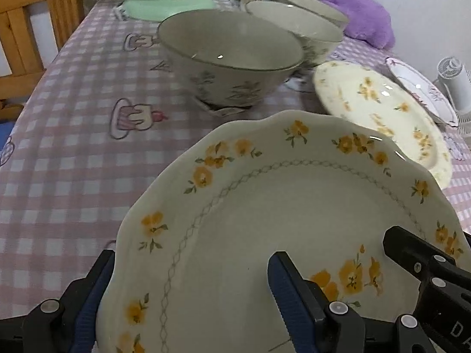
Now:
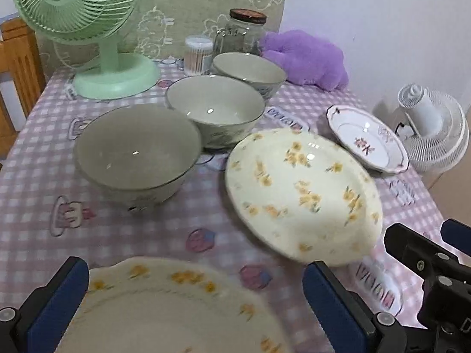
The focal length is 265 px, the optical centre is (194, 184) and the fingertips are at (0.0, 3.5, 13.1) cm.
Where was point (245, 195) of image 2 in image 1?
[338, 109]
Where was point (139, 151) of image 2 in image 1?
[223, 53]
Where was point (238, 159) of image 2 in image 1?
[323, 78]
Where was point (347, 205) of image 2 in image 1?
[417, 143]
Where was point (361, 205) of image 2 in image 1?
[431, 144]
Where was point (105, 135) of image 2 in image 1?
[191, 25]
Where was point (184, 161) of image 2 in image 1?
[278, 64]
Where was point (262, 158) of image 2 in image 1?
[340, 84]
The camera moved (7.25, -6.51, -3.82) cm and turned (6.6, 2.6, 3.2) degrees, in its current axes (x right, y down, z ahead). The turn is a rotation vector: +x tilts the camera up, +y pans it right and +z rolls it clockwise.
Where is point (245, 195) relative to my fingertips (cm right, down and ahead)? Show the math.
In image 1: (338, 109)
Lens distortion: too large to triangulate
Depth ~ 27.0 cm
Right of the camera = (x - centre x) * depth / focal length = (245 - 194) * 27.0 / 265 = 5.2 cm
Down from the camera = (y - centre y) * depth / focal length = (195 - 184) * 27.0 / 265 = 1.1 cm
From the fingertips = (right, down, depth) - fingertips = (5.2, 1.1, 27.0) - (0.0, 3.5, 13.1) = (5.2, -2.4, 13.9) cm
If I closed now, would that point be between the fingertips? no
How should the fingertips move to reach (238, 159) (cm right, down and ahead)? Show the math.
In image 1: (323, 78)
Lens distortion: too large to triangulate
Depth ~ 30.4 cm
Right of the camera = (x - centre x) * depth / focal length = (238 - 194) * 30.4 / 265 = 5.0 cm
Down from the camera = (y - centre y) * depth / focal length = (159 - 184) * 30.4 / 265 = -2.9 cm
From the fingertips = (right, down, depth) - fingertips = (5.0, -2.9, 30.4) - (0.0, 3.5, 13.1) = (5.0, -6.4, 17.3) cm
If I closed now, would that point be between the fingertips? no
